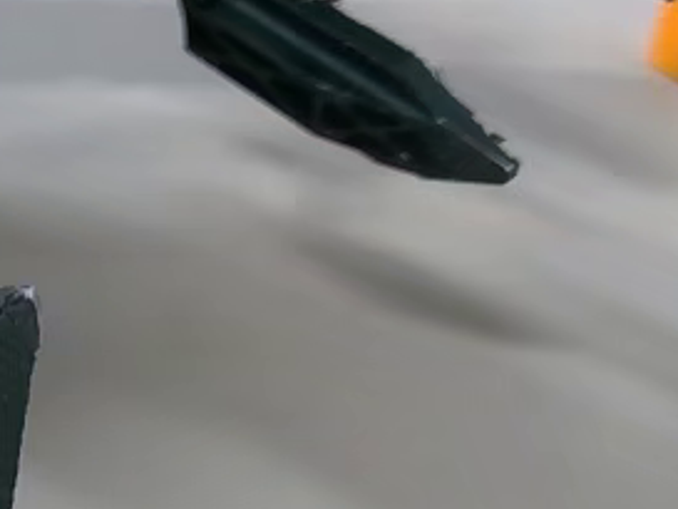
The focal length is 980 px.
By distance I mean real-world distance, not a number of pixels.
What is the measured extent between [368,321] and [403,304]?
0.037 ft

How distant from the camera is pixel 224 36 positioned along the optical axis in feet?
0.70

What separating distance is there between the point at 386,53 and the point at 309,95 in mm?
19

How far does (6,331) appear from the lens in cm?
9.1

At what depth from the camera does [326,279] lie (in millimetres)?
271

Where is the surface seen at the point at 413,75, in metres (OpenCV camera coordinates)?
(0.015, -0.037, 0.201)

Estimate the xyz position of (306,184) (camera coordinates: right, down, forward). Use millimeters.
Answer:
(-10, -21, 297)

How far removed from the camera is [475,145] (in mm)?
200

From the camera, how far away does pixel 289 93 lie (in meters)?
0.21

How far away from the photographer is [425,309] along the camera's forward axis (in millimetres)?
265

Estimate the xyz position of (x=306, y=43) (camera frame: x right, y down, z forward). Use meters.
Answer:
(-0.007, -0.045, 0.207)

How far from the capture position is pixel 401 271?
0.27 m

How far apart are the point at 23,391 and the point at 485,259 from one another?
19.7 cm

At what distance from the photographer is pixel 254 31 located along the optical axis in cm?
20.9

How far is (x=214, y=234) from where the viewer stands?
28.2cm
